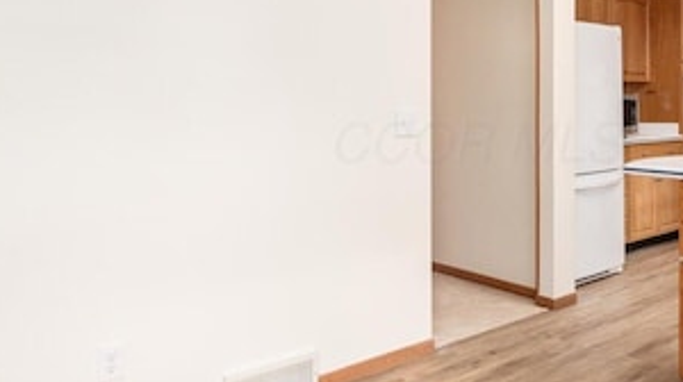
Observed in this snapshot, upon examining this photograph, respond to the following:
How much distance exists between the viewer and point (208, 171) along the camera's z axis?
2.68 metres

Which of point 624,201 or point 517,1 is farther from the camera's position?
point 624,201

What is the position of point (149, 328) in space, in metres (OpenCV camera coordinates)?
(-0.66, 0.48, 2.63)

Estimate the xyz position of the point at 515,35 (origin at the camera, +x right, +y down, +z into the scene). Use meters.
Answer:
(1.10, -0.98, 4.05)

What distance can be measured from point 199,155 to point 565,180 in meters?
2.23

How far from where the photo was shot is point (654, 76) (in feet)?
18.5

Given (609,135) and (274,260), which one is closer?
(274,260)

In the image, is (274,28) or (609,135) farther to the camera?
(609,135)

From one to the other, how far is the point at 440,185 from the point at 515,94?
1.02 meters

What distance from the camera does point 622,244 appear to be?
4.56 metres

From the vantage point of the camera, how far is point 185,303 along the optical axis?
2687mm

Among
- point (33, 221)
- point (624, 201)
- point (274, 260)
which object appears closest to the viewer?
point (33, 221)

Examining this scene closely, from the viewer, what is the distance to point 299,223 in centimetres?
292

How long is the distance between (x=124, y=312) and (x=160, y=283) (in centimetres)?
15

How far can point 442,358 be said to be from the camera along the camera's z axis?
10.8 ft

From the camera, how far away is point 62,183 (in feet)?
8.00

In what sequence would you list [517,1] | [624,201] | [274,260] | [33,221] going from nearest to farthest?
[33,221] < [274,260] < [517,1] < [624,201]

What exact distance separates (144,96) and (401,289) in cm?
146

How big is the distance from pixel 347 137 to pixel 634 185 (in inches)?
120

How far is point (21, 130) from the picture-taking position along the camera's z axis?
2.36 metres

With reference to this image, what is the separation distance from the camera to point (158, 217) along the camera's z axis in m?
2.61

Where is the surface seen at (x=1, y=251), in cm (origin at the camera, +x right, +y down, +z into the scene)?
(-102, 18, 237)

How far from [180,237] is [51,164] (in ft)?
1.63
